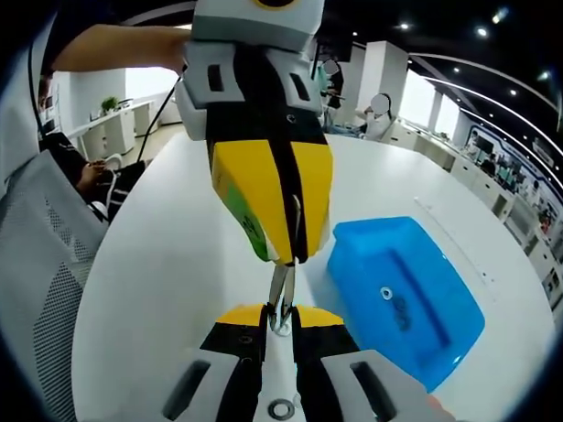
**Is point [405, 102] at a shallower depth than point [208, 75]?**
no

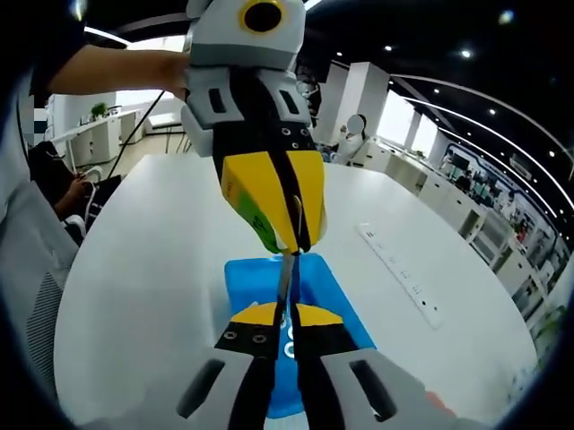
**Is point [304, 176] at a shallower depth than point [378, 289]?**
yes

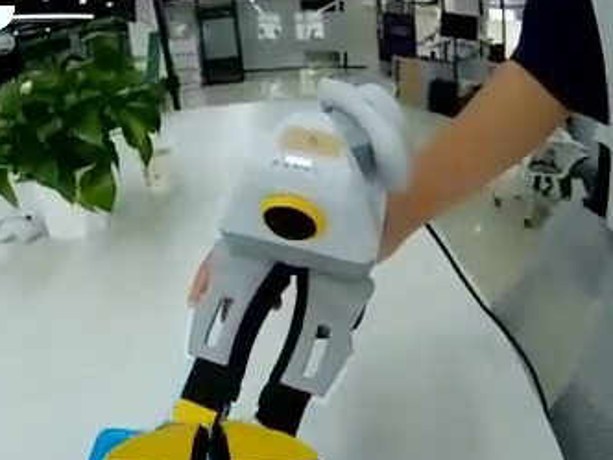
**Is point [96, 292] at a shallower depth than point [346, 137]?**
no

